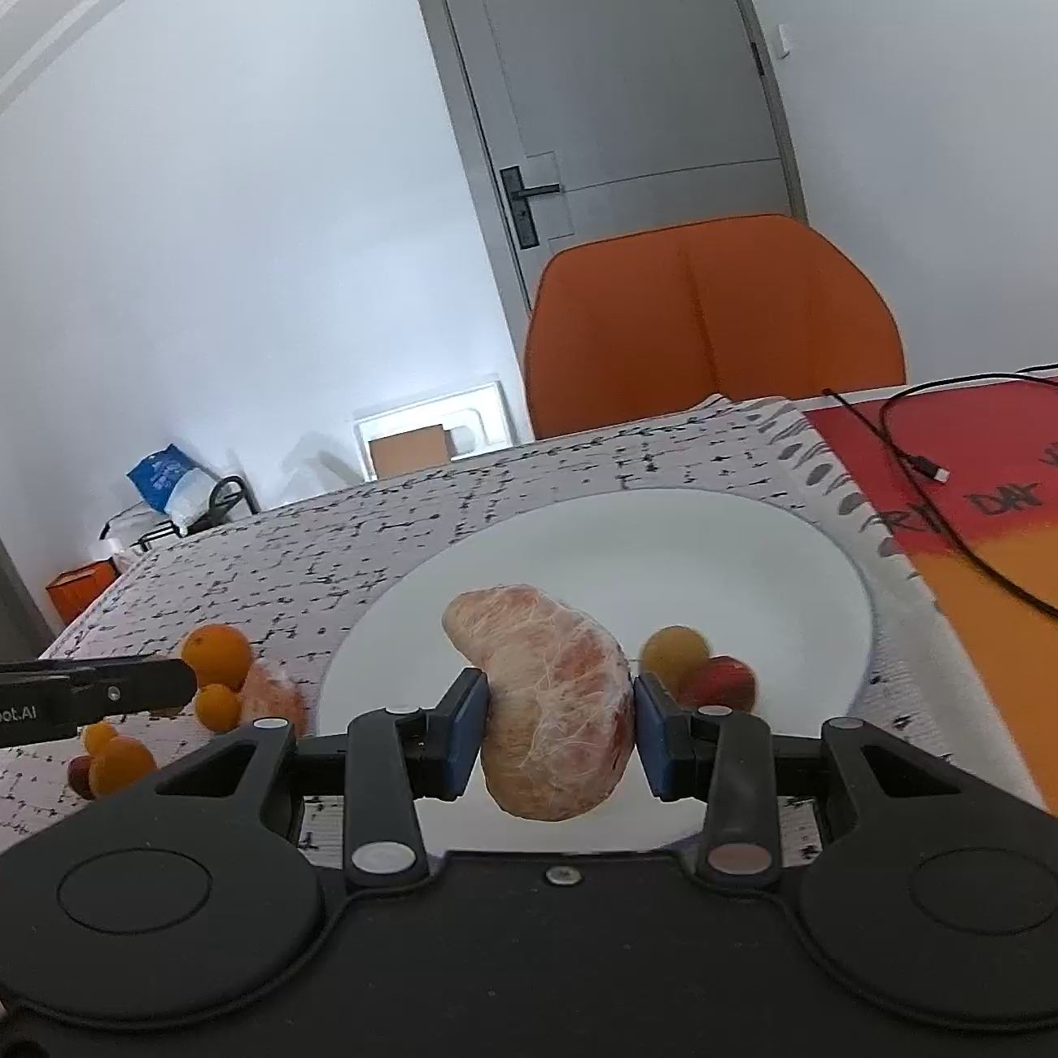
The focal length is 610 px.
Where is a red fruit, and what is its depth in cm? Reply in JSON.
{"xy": [724, 681], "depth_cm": 18.8}
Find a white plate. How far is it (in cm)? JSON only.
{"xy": [742, 570], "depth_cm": 25.1}
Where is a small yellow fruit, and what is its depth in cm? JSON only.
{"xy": [218, 706], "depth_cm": 26.1}
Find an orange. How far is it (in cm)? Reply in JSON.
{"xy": [218, 652], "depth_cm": 28.6}
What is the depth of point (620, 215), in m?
1.462
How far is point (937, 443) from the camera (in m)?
0.356
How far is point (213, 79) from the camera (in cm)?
122.1
